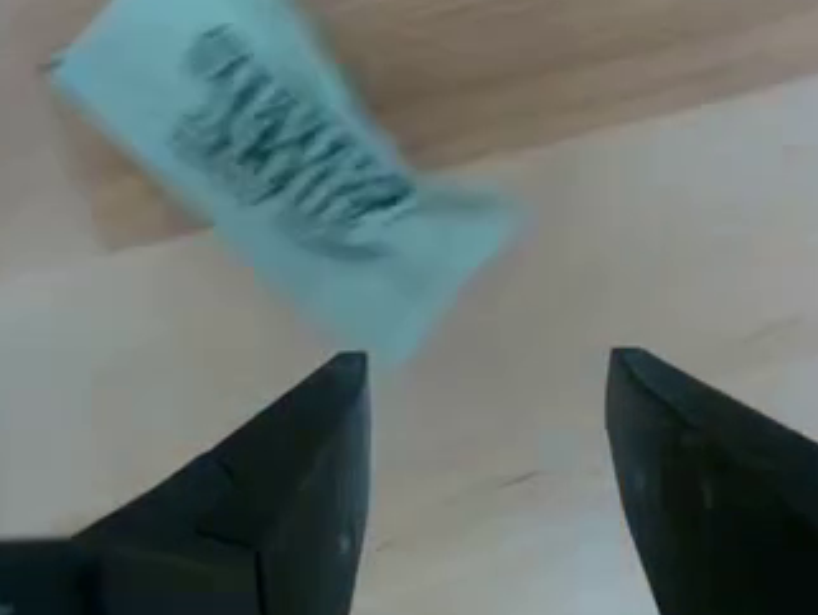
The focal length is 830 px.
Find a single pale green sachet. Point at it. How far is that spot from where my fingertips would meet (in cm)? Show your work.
Where the fingertips would meet: pixel (498, 388), depth ≈ 11.0 cm
Single pale green sachet: pixel (278, 163), depth ≈ 11.8 cm
Ahead = object depth − fingertip depth = 11.8 − 11.0 = 0.8 cm
Right of the fingertips ≈ -3.1 cm
Down from the fingertips ≈ -3.1 cm
Distance = √(ahead² + right² + down²) = √(0.8² + (-3.1)² + (-3.1)²) = 4.5 cm
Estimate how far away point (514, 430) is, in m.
0.14
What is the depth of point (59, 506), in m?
0.14
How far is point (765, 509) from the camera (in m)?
0.07
